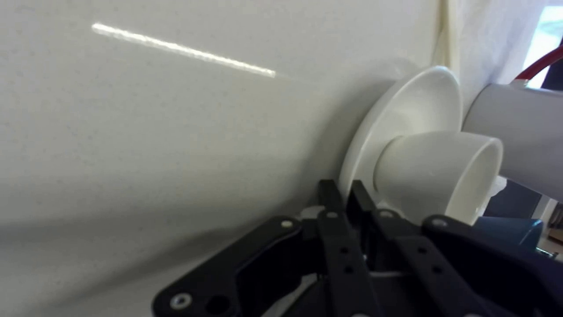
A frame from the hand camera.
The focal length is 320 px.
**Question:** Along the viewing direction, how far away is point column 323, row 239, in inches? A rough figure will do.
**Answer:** 4 in

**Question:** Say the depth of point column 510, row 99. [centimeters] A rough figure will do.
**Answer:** 25 cm

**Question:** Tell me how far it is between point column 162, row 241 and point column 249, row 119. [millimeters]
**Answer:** 57 mm

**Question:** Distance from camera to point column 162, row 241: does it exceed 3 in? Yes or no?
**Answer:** yes

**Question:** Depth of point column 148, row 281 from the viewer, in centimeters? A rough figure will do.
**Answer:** 13 cm

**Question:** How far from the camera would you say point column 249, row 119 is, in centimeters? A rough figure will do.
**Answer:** 13 cm

